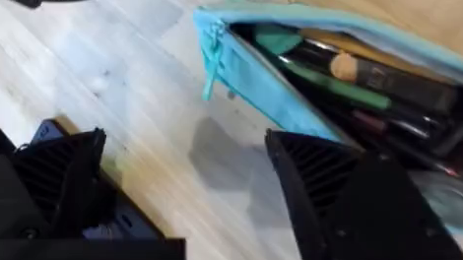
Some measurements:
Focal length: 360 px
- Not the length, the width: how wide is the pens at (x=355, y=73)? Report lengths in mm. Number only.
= 20
